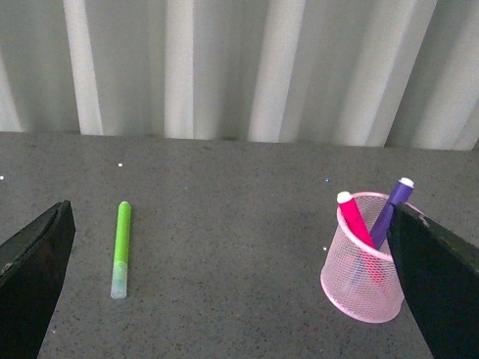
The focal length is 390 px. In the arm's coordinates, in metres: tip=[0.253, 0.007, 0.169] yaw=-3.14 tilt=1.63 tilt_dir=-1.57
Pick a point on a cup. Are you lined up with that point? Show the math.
Cup: at (357, 286)
Spot straight below the gripper: below the image
Gap right in the image ≈ 0.157 m
Gap up in the image ≈ 0.190 m
Image right, in the arm's axes = (cos(yaw), sin(yaw)) = (cos(-3.14), sin(-3.14)) = (-1.000, -0.002)
Image up, in the arm's axes = (-sin(yaw), cos(yaw)) = (0.002, -1.000)
Move = gap right * image right + gap up * image up = 0.157 * (-1.000, -0.002) + 0.190 * (0.002, -1.000) = (-0.157, -0.190) m
Target = tip + move = (0.253, 0.007) + (-0.157, -0.190) = (0.096, -0.183) m
Length of the move = sqrt((-0.157)^2 + (-0.190)^2) = 0.246 m
Lined up (within 0.02 m)? 0.246 >= 0.02, so no
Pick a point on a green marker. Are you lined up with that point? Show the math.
Green marker: at (120, 246)
Spot straight below the gripper: below the image
Gap right in the image ≈ -0.082 m
Gap up in the image ≈ 0.259 m
Image right, in the arm's axes = (cos(yaw), sin(yaw)) = (cos(-3.14), sin(-3.14)) = (-1.000, -0.002)
Image up, in the arm's axes = (-sin(yaw), cos(yaw)) = (0.002, -1.000)
Move = gap right * image right + gap up * image up = -0.082 * (-1.000, -0.002) + 0.259 * (0.002, -1.000) = (0.083, -0.259) m
Target = tip + move = (0.253, 0.007) + (0.083, -0.259) = (0.336, -0.252) m
Length of the move = sqrt(0.083^2 + (-0.259)^2) = 0.272 m
Lined up (within 0.02 m)? 0.272 >= 0.02, so no
